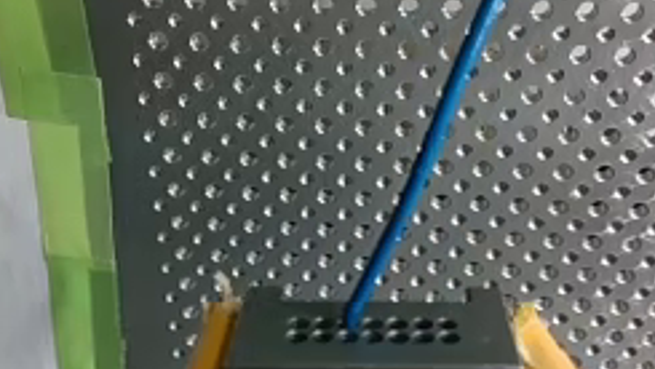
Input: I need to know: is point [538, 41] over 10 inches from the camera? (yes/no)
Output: yes
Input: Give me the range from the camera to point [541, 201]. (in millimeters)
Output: 409 millimeters
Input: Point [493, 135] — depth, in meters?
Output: 0.398 meters
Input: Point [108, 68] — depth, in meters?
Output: 0.404 meters
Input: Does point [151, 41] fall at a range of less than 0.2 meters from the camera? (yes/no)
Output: no
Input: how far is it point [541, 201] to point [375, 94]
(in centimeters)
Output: 10.2 centimeters
